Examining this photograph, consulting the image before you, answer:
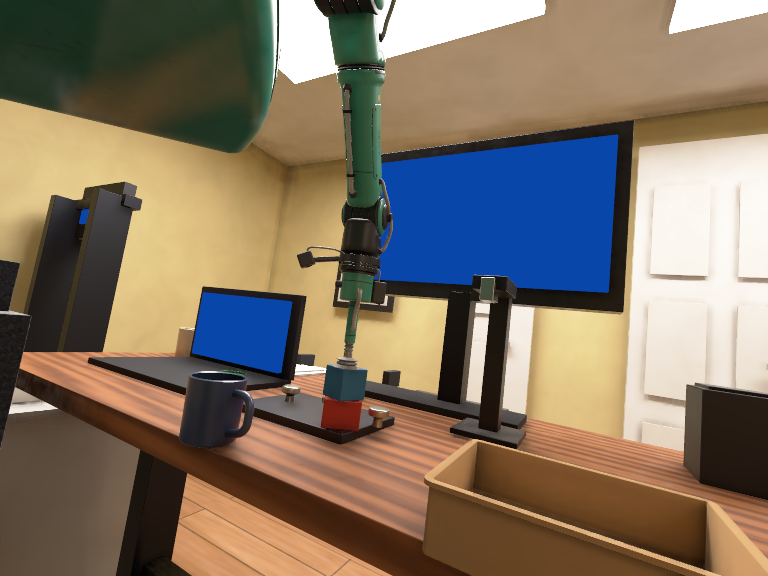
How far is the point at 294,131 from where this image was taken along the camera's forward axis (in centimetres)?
306.9

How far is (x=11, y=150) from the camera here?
1.992 meters

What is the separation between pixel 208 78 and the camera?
22.9cm

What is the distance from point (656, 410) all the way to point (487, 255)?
1.783 metres

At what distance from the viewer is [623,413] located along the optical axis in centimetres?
213.6

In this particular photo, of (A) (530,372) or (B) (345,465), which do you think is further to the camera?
(A) (530,372)

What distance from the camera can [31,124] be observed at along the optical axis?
205.6 centimetres

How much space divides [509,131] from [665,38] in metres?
1.020

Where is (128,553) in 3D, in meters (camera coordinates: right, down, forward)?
(-0.720, 0.748, 1.026)

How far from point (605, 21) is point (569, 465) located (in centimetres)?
210.3

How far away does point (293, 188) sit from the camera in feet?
12.186

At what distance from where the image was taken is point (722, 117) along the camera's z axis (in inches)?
84.12

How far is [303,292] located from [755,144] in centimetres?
323.1

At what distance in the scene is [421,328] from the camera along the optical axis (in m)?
2.816

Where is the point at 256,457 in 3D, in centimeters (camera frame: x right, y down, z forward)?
(-16.0, 21.3, 45.8)

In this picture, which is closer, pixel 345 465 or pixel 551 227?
pixel 345 465

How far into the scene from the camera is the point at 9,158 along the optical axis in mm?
1987

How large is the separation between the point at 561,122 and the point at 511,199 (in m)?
2.022

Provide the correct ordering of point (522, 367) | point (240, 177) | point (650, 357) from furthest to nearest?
point (240, 177) > point (522, 367) > point (650, 357)

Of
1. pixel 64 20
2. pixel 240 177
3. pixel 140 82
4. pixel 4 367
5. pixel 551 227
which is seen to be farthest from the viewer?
pixel 240 177

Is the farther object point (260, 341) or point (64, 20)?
point (260, 341)

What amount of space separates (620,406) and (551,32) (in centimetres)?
206.7

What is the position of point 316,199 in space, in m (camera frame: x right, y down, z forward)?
(-0.656, -0.860, 3.542)
